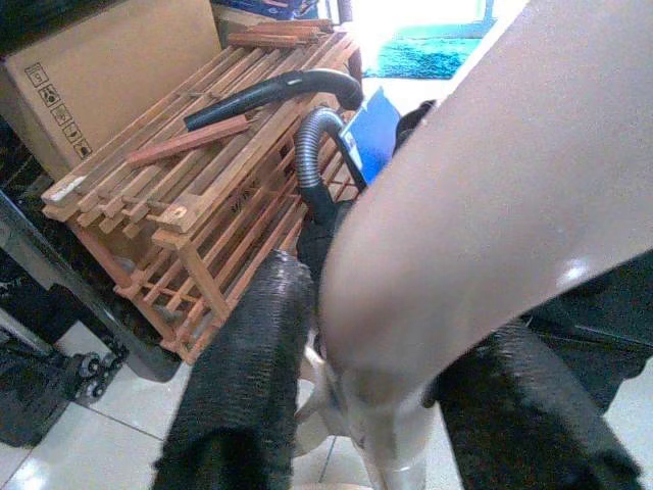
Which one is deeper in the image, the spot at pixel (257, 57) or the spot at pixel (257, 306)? The spot at pixel (257, 57)
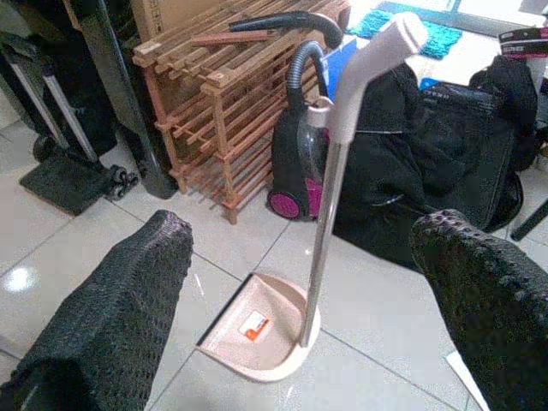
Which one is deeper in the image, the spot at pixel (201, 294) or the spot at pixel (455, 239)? The spot at pixel (201, 294)
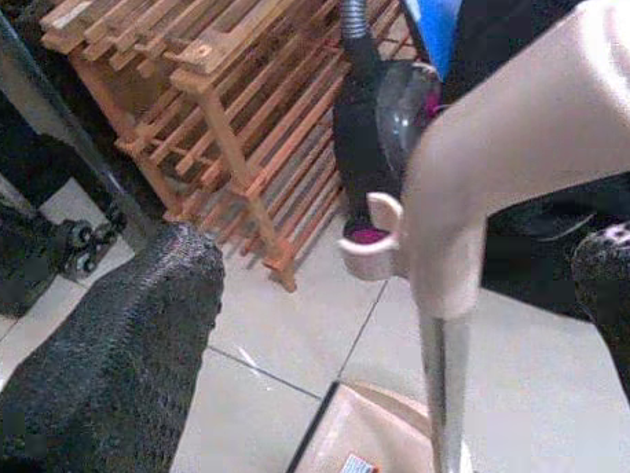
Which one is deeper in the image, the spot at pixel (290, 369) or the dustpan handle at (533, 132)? The spot at pixel (290, 369)
